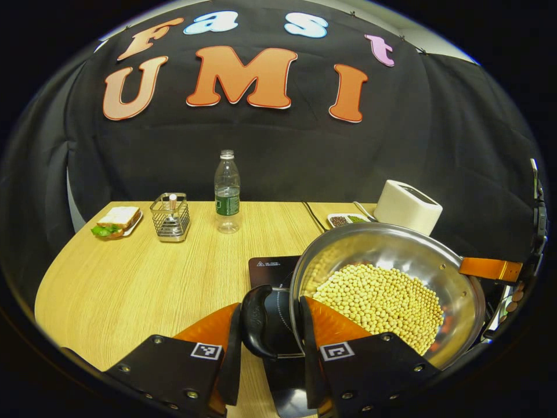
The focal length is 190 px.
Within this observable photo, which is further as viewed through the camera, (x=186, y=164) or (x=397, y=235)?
(x=186, y=164)

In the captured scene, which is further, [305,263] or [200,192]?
[200,192]

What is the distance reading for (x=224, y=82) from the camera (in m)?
0.474

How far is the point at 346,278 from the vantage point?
23.3 cm

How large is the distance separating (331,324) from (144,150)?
0.790m

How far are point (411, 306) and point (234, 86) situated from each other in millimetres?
784

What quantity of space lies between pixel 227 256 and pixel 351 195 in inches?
25.04

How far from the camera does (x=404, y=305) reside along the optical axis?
181mm

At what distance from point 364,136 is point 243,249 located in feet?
2.161

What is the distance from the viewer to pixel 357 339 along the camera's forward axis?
66 millimetres

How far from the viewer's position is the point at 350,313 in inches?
7.13

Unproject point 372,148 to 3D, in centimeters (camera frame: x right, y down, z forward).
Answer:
(40.4, -29.0, 68.0)

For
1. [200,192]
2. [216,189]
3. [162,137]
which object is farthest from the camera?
[200,192]

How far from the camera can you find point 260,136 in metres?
0.609

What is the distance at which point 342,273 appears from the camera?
0.240 m

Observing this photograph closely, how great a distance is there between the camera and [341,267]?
24.4cm

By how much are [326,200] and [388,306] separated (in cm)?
63.9

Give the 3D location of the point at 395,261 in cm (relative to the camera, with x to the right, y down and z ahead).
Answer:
(19.6, 9.7, 25.1)

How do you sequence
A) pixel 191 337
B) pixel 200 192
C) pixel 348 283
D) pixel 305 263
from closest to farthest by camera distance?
1. pixel 191 337
2. pixel 305 263
3. pixel 348 283
4. pixel 200 192

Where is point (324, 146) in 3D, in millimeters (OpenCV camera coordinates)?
(175, -269, 657)

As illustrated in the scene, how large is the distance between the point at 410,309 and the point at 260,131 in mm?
681

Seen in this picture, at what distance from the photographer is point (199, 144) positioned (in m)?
0.587

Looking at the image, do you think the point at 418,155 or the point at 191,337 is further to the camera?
the point at 418,155
